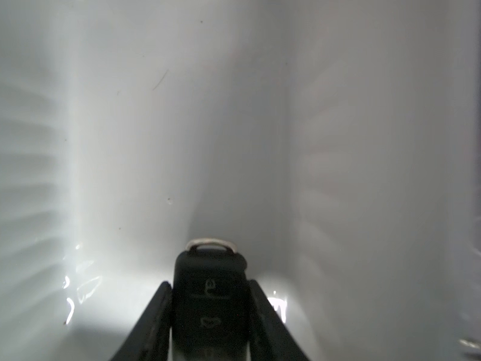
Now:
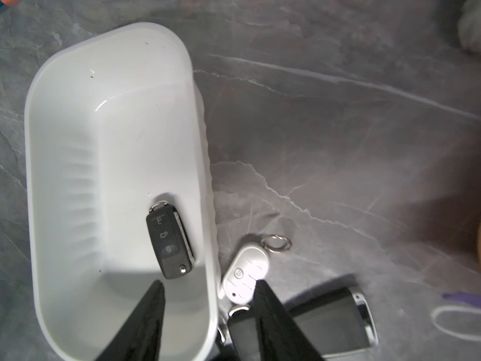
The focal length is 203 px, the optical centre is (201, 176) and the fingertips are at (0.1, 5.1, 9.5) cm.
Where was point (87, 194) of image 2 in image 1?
[44, 186]
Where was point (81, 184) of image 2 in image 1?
[34, 164]
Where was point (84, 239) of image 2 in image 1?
[35, 273]
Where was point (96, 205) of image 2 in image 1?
[60, 206]
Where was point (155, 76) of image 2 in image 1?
out of view
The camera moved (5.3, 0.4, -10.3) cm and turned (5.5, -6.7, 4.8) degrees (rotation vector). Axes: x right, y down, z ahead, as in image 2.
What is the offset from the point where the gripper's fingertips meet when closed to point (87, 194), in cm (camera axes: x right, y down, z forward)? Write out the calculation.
Match in image 1: (44, 186)
Lens distortion: small
Corrected for the turn = (44, 186) rotated by (-5.5, 6.7, -4.8) degrees = (79, 215)
Disparity in y = 215 - 194 = 21 px
Pixels from centre = 215 - 176 = 39 px
Depth = (focal length * move down - pixels from centre * move ahead) / disparity = (203 * 0.4 - 39 * (-10.3)) / 21 = (81.2 - (-401.7)) / 21 = 482.9 / 21 = 23.0 cm
Right of the camera = (x - centre x) * depth / focal length = (87 - 201) * 23.0 / 203 = -12.9 cm
Down from the camera = (y - centre y) * depth / focal length = (194 - 176) * 23.0 / 203 = 2.0 cm
From the fingertips = (right, down, depth) - fingertips = (-12.9, 2.0, 23.0) - (0.1, 5.1, 9.5) = (-13.0, -3.1, 13.5) cm
If I closed now, would that point be between the fingertips? no
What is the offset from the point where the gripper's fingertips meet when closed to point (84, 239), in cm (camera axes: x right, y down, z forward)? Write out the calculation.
Match in image 1: (35, 273)
Lens distortion: small
Corrected for the turn = (35, 273) rotated by (-5.5, 6.7, -4.8) degrees = (73, 301)
Disparity in y = 301 - 239 = 62 px
Pixels from centre = 301 - 176 = 125 px
Depth = (focal length * move down - pixels from centre * move ahead) / disparity = (203 * 0.4 - 125 * (-10.3)) / 62 = (81.2 - (-1287.5)) / 62 = 1368.7 / 62 = 22.1 cm
Right of the camera ≈ -12.8 cm
Down from the camera ≈ 6.4 cm
From the fingertips = (right, down, depth) - fingertips = (-12.8, 6.4, 22.1) - (0.1, 5.1, 9.5) = (-12.9, 1.3, 12.6) cm
If I closed now, would that point be between the fingertips? no
